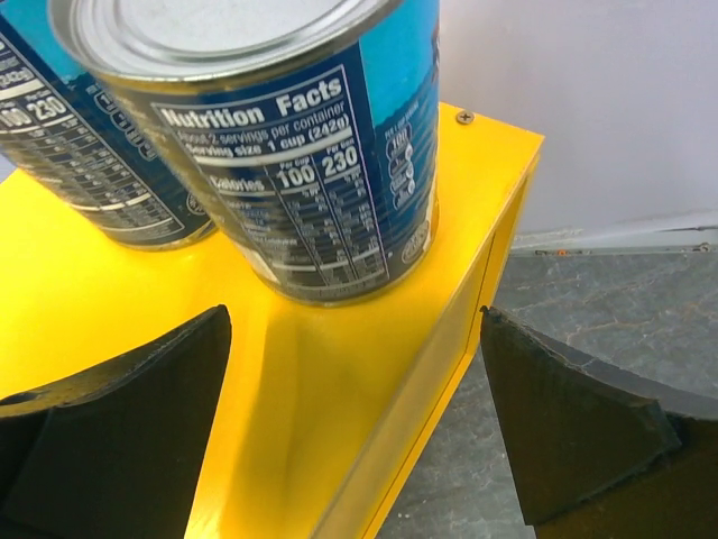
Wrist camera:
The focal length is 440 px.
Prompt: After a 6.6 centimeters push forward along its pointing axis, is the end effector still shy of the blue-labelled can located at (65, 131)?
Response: no

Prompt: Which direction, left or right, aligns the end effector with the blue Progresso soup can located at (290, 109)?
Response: Left, as far as I can tell.

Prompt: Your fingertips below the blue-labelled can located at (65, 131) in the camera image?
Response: Yes.

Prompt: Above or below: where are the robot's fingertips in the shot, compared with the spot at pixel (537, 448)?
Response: The robot's fingertips appear above the spot at pixel (537, 448) in the shot.

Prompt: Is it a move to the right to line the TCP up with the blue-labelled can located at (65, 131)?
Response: no

